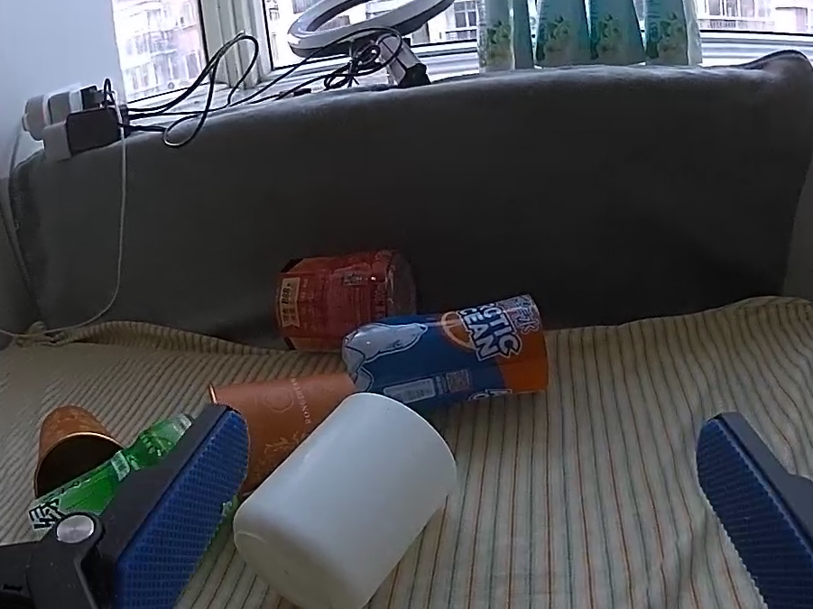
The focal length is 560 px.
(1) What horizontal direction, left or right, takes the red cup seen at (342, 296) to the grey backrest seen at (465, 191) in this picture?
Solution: right
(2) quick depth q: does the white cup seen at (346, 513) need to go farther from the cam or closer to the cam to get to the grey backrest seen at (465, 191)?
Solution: farther
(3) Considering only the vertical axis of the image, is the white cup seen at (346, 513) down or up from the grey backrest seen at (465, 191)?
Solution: down
